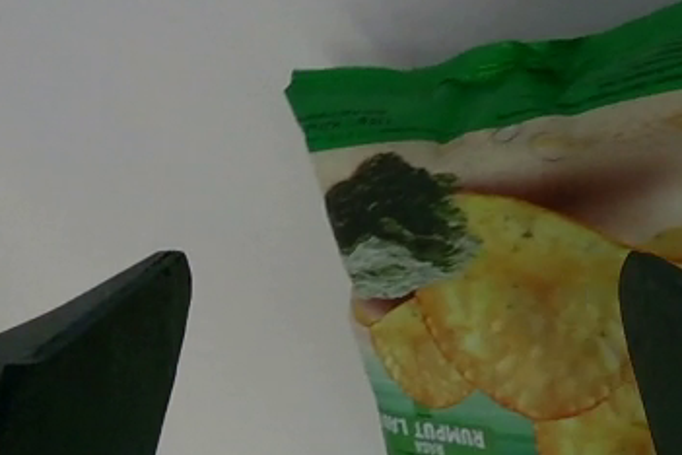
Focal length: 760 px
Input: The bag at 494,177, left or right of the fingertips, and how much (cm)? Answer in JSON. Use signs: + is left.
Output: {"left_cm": -2.6}
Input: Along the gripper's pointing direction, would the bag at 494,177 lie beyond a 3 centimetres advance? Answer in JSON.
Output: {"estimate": true}
